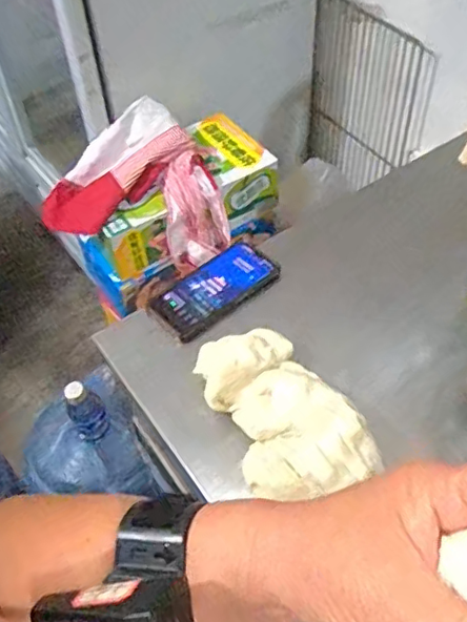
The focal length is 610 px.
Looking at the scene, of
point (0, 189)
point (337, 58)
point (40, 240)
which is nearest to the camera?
point (337, 58)

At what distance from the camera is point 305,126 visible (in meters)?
1.499

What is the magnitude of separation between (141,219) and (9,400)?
79.9 cm

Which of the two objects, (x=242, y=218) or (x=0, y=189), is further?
(x=0, y=189)

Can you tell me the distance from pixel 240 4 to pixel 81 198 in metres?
0.545

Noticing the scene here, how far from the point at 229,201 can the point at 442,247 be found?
46.0 centimetres

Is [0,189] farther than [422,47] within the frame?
Yes

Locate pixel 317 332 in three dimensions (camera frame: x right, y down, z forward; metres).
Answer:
(0.104, 0.026, 0.772)

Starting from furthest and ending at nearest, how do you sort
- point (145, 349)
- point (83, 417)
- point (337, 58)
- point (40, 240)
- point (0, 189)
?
point (0, 189), point (40, 240), point (337, 58), point (83, 417), point (145, 349)

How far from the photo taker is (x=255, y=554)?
0.855 ft

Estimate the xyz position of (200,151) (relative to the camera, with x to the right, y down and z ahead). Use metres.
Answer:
(-0.064, -0.305, 1.163)

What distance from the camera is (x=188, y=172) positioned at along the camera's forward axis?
3.613 ft

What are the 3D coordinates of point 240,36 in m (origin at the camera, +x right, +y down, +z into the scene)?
(0.015, -0.599, 1.318)

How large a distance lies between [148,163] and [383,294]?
514mm

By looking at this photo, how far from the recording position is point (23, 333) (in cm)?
193.6

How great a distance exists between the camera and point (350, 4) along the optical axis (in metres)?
1.286

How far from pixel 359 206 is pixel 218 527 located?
2.195 feet

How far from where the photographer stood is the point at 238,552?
264 millimetres

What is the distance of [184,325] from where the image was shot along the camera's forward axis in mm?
745

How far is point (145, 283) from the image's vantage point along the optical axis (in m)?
1.140

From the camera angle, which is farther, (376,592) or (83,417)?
(83,417)

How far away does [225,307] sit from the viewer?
0.768 metres

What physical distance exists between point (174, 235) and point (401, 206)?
0.421 meters
